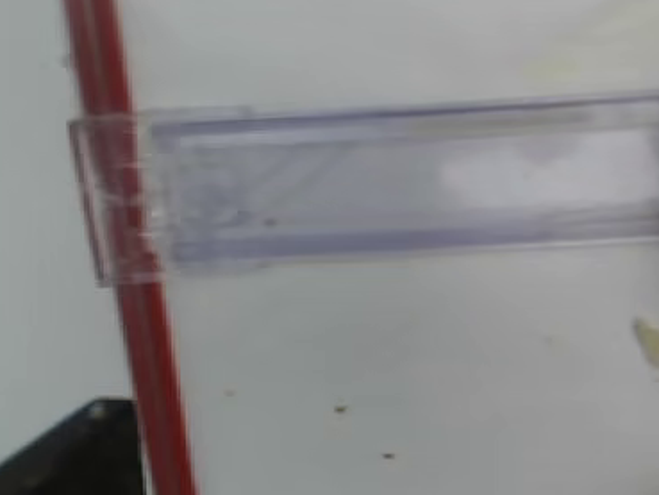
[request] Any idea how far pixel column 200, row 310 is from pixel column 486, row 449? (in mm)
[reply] Around 81mm, point to point.
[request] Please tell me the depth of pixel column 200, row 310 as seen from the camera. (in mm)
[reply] Somewhere near 215mm.
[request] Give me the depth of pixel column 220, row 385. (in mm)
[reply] It's about 223mm away.
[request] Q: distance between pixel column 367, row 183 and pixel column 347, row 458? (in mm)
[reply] About 76mm, straight-line.
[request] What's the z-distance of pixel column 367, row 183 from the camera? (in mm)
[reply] Somewhere near 199mm.
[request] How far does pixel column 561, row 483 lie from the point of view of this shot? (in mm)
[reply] Looks like 227mm.
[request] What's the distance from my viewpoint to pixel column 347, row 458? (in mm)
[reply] Close to 229mm.
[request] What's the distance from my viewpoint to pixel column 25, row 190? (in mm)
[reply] 207mm from the camera.
